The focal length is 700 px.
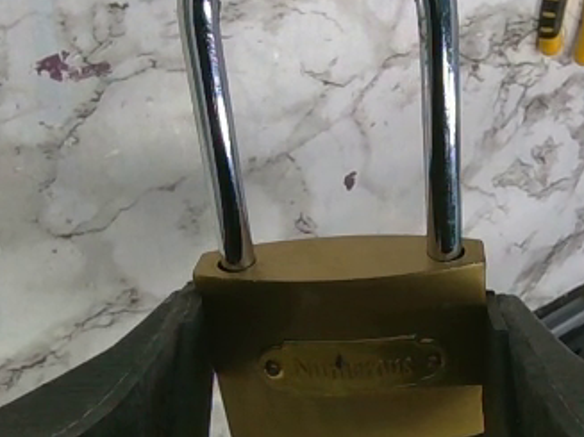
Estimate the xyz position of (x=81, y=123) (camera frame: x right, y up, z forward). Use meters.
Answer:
(-0.075, 0.034, 0.263)

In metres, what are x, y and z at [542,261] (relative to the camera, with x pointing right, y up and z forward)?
(0.182, -0.031, 0.491)

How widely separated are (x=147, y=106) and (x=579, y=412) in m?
0.23

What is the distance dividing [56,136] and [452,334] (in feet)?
0.57

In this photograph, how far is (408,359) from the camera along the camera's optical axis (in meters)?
0.14

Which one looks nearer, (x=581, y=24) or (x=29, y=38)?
(x=29, y=38)

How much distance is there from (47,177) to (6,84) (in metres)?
0.04

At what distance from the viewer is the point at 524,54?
1.341ft

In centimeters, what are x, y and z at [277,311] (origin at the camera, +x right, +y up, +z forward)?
(-0.2, -1.8, 13.8)

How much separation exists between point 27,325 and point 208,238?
78mm

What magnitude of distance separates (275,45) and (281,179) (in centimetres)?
6.0

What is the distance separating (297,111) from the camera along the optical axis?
1.049ft

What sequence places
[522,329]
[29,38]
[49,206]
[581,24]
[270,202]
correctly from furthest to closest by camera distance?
[581,24], [270,202], [49,206], [29,38], [522,329]

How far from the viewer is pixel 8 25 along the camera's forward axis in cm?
23.9

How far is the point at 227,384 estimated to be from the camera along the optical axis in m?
0.15

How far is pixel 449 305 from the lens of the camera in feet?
0.44

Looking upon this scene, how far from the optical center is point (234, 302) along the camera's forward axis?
14.0 centimetres

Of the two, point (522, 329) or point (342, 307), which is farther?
point (342, 307)

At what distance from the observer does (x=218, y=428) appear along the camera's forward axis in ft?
1.13

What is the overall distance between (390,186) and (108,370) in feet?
0.93

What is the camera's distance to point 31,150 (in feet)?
0.84

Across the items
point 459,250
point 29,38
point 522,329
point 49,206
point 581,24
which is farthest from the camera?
point 581,24
